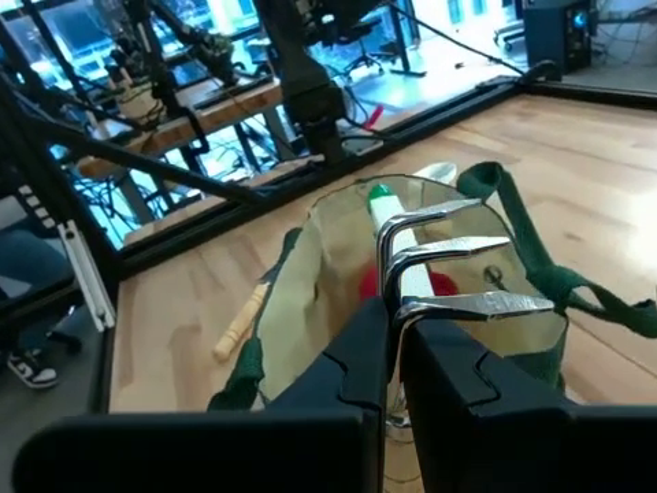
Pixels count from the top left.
What's the distance to the surface at [388, 297] from the camera position in cm? Return JSON. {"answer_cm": 10.1}
quick q: the surface at [452, 106] farther from cam than the surface at [286, 111]? Return JSON. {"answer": true}
So how far away from us is the surface at [88, 178] in this picture in cm? Return JSON. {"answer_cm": 152.3}
Between the surface at [32, 429] and the surface at [639, 193], which is further from where the shot was taken? Return JSON. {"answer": "surface at [32, 429]"}
For this image, determine the depth of the surface at [69, 333]. Give it in cm. Return JSON. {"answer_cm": 218.7}
